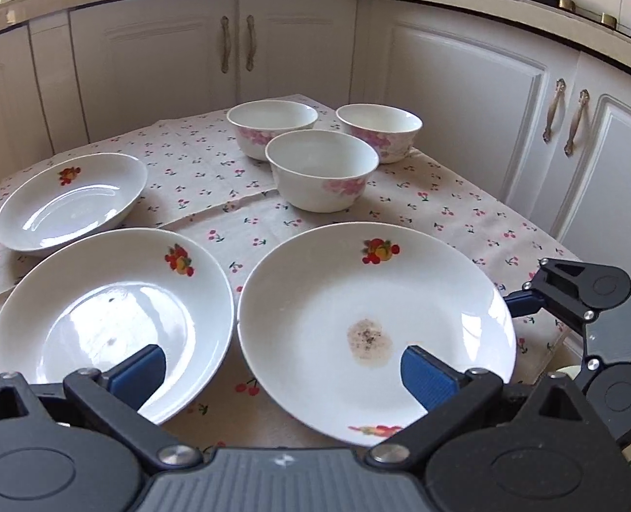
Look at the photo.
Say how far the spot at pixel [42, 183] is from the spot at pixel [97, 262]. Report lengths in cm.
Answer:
19.4 cm
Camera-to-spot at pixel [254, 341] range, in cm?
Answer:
20.3 cm
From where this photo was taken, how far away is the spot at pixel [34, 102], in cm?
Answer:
52.1 cm
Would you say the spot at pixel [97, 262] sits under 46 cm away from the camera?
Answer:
yes
